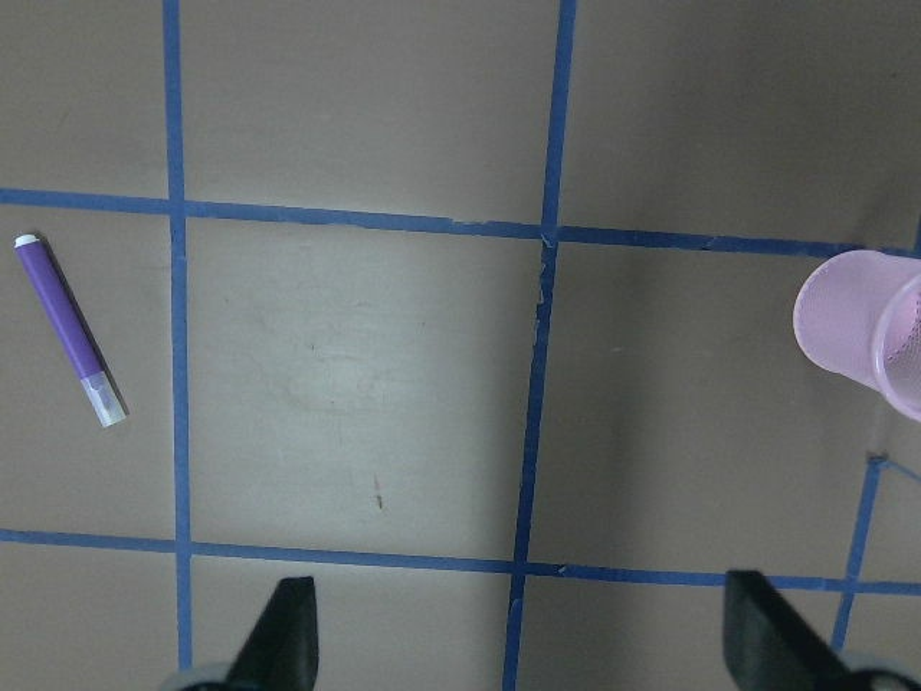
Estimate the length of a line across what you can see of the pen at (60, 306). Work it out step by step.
True span ≈ 13.6 cm
Endpoints: (25, 233), (118, 423)
Span in pixels = sqrt((118 - 25)^2 + (423 - 233)^2) = 212 px
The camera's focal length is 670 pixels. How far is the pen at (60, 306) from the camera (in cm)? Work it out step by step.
Distance from the camera = focal length * true span / span in pixels = 670 * 13.6 / 212 = 43.0 cm
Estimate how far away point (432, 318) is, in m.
0.44
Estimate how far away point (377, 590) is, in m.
0.49
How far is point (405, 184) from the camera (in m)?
0.43
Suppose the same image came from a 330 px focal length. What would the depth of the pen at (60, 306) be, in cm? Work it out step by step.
Distance from the camera = focal length * true span / span in pixels = 330 * 13.6 / 212 = 21.2 cm
